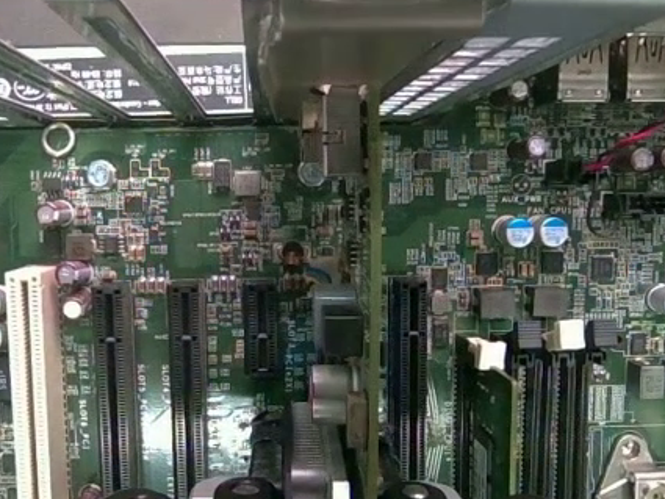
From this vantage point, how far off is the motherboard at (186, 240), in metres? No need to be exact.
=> 0.17 metres
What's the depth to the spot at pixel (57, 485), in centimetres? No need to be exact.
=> 16 centimetres
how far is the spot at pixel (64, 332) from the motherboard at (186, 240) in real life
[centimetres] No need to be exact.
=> 4 centimetres
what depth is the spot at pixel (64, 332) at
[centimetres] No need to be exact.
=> 17 centimetres
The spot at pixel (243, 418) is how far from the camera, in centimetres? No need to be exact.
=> 17 centimetres
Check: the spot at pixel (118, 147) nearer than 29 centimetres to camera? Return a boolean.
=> True
